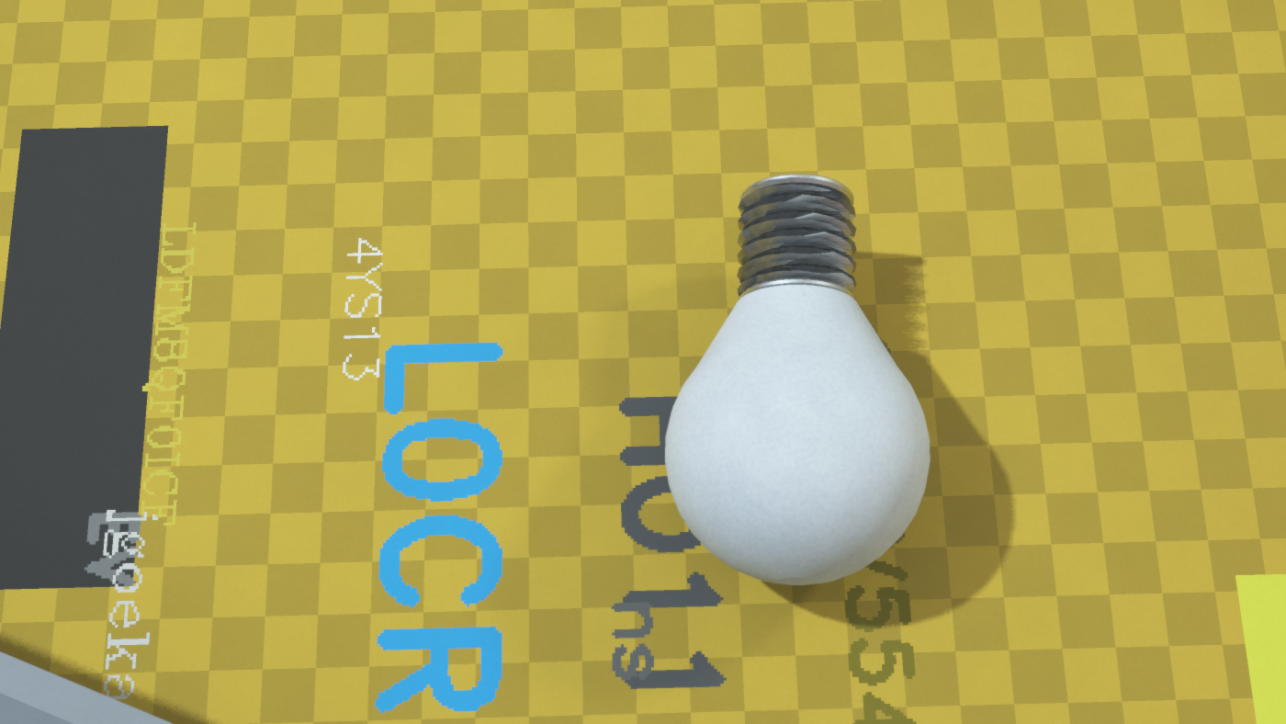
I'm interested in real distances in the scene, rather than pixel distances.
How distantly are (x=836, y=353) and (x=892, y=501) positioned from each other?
31mm

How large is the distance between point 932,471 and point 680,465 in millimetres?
69

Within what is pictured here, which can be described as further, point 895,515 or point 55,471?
point 55,471

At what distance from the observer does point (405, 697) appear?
0.358 m

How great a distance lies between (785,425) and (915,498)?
34 mm

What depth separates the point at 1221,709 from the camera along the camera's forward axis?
356mm

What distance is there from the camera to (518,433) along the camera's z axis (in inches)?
14.86

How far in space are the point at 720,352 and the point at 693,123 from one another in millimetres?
84

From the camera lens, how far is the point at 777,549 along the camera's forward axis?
327 millimetres

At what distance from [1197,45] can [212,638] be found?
10.68 inches

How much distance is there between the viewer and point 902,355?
15.07 inches

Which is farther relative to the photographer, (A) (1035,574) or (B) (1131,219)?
(B) (1131,219)

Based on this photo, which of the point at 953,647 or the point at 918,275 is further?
the point at 918,275

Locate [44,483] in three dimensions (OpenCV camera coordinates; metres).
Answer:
(-0.134, 0.027, 0.375)

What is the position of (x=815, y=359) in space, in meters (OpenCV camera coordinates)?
(0.034, 0.000, 0.328)

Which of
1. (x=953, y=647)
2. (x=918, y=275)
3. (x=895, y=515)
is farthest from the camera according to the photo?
(x=918, y=275)

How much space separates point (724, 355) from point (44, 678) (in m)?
0.141

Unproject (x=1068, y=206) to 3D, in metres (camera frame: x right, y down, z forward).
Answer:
(0.101, -0.037, 0.395)

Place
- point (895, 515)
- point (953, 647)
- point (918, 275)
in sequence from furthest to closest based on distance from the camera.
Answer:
point (918, 275) > point (953, 647) > point (895, 515)

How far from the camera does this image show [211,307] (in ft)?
1.274

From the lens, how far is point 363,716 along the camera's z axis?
1.171ft

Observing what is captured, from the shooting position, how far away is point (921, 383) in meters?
0.380

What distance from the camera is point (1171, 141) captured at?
40.0 cm
